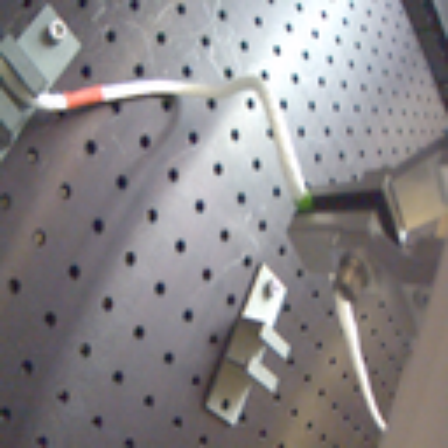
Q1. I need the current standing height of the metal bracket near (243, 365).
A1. As it sits, the metal bracket near (243, 365) is 0.029 m tall.

